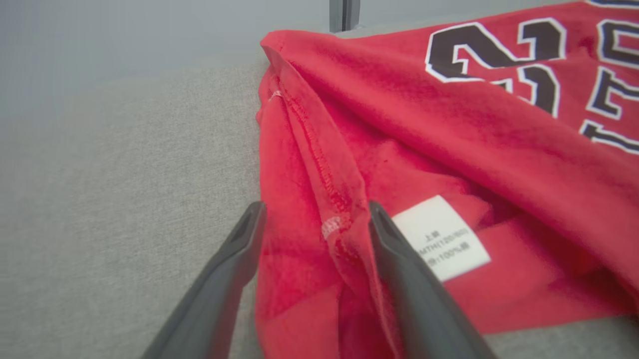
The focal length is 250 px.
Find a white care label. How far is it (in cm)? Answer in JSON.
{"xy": [441, 237], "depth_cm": 8.8}
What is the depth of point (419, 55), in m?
0.173
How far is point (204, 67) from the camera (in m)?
0.242
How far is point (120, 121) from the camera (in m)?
0.193
